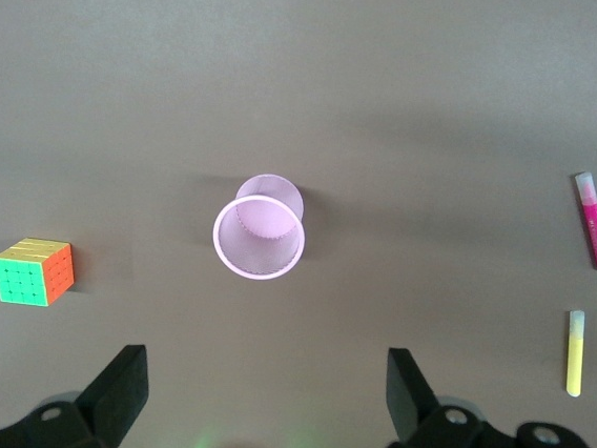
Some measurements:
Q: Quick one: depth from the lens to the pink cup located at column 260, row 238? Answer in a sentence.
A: It's about 19.4 in away.
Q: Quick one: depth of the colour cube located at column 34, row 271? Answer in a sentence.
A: It's about 18.5 in away.
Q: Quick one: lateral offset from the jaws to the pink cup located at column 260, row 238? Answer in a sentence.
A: That's 1.2 in to the left.
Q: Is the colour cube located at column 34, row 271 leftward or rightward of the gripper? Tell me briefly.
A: From what I can see, left.
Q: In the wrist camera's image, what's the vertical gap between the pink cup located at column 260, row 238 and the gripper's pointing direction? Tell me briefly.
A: 0.4 in up.
